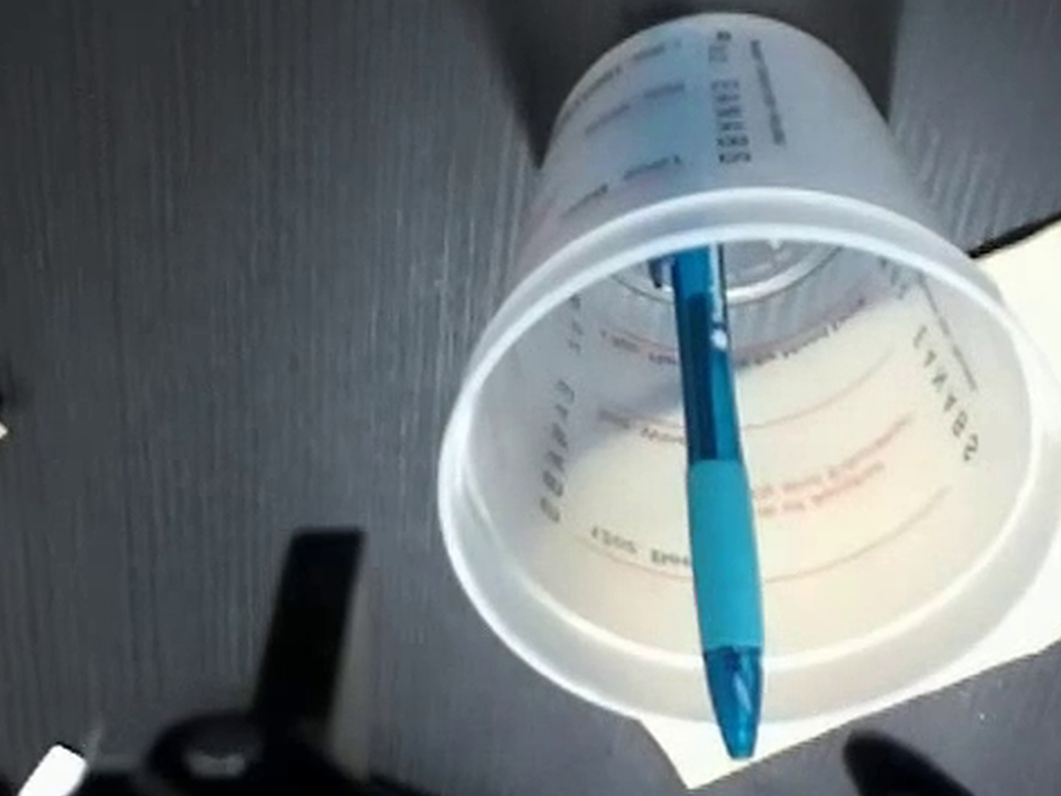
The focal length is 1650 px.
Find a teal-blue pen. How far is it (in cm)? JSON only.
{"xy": [721, 510], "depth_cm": 27.3}
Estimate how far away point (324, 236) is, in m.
0.343
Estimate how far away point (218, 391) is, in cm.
36.7
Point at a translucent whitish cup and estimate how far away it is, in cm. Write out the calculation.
Location: (721, 144)
Edges: (457, 571), (952, 246)
Size in pixels = sqrt((952 - 457)^2 + (571 - 246)^2) = 592 px
Physical size: about 8.7 cm
Depth = focal length * physical size / size in pixels = 1650 * 8.7 / 592 = 24.2 cm
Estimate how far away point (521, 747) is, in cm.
42.2
